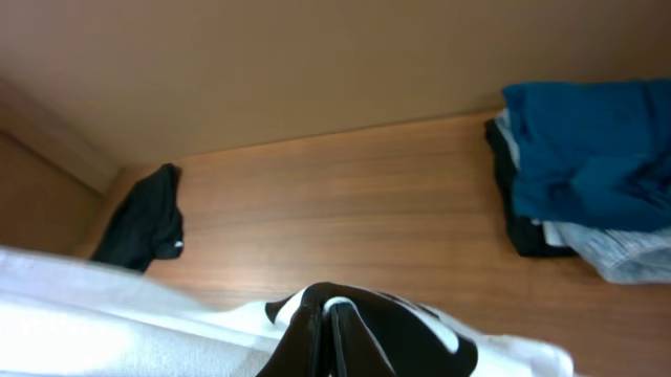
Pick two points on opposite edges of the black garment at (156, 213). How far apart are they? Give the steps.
Real span ≈ 28.6 cm
Edges: (129, 268), (178, 170)
Apparent span = √((178 - 129)² + (268 - 170)²) = 110 px
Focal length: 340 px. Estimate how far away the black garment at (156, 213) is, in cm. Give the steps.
Distance from the camera = focal length × real span / apparent span = 340 × 28.6 / 110 = 88.4 cm
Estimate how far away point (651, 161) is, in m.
0.421
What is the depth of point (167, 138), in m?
0.919
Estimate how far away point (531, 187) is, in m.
0.480
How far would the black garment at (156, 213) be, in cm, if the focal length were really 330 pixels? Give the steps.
Distance from the camera = focal length × real span / apparent span = 330 × 28.6 / 110 = 85.8 cm
